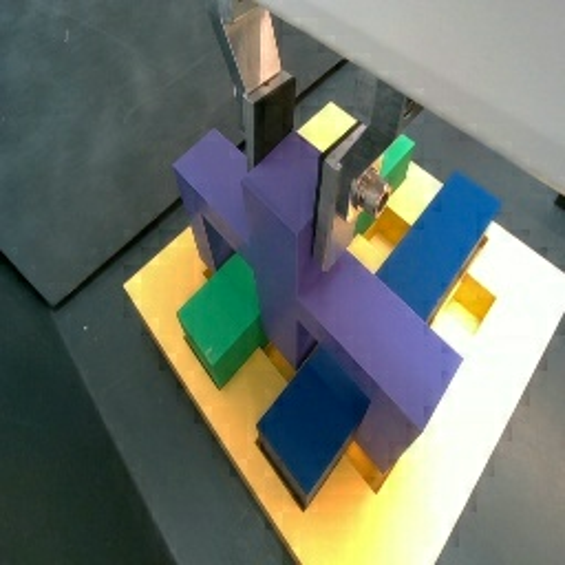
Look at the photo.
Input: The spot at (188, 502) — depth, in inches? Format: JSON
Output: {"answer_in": 9.4}
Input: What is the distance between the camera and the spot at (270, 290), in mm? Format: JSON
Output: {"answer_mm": 181}
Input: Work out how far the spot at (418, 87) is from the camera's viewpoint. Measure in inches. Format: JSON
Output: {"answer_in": 2.6}
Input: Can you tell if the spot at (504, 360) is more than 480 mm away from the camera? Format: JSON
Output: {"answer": false}
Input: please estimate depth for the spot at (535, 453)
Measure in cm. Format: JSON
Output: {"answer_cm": 24.2}
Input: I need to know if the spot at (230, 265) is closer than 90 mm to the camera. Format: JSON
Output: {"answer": false}
